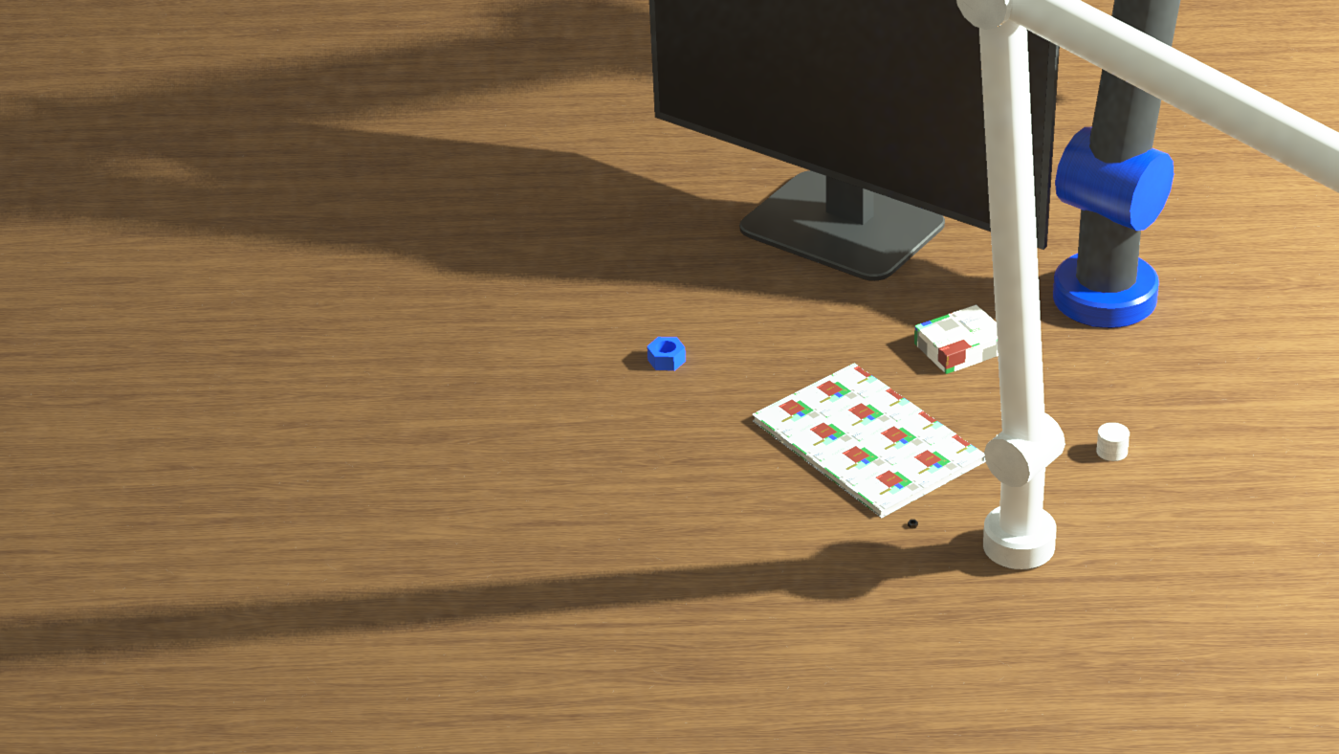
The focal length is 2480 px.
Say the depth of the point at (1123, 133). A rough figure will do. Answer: ~2.8 meters
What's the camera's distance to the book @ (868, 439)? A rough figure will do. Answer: ~2.8 meters
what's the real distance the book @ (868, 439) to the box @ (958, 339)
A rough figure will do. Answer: ~0.2 meters
